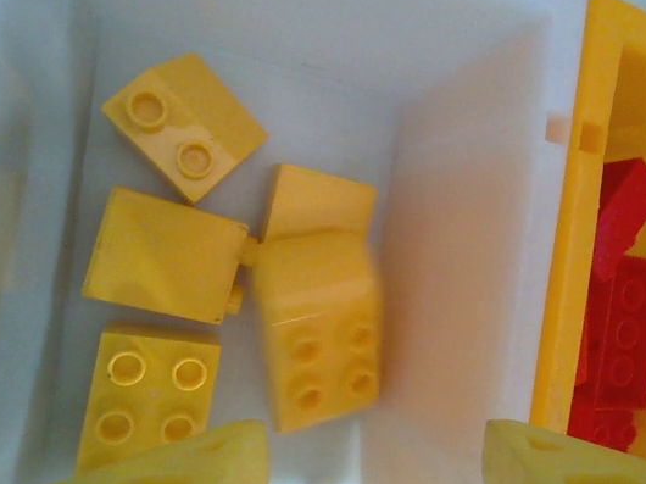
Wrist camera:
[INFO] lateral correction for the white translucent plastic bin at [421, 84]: 15mm right
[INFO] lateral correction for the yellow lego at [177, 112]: 51mm left
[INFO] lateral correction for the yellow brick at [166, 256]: 58mm left
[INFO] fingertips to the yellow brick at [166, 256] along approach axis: 54mm
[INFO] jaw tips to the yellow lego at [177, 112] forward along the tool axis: 59mm
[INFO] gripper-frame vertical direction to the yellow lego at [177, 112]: up
